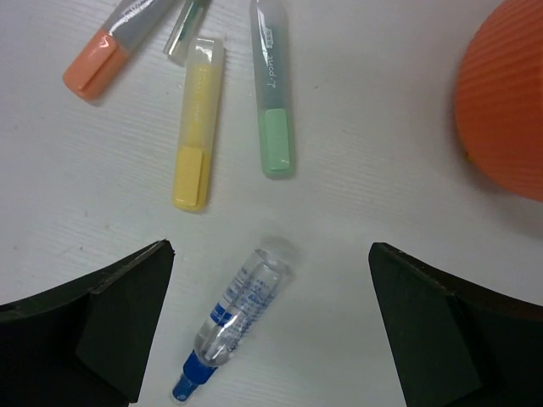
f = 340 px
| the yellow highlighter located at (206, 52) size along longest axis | 11.6 cm |
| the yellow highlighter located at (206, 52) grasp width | 2.3 cm |
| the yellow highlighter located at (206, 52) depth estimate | 22.4 cm |
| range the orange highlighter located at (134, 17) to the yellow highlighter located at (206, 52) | 5.1 cm |
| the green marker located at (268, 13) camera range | 22.3 cm |
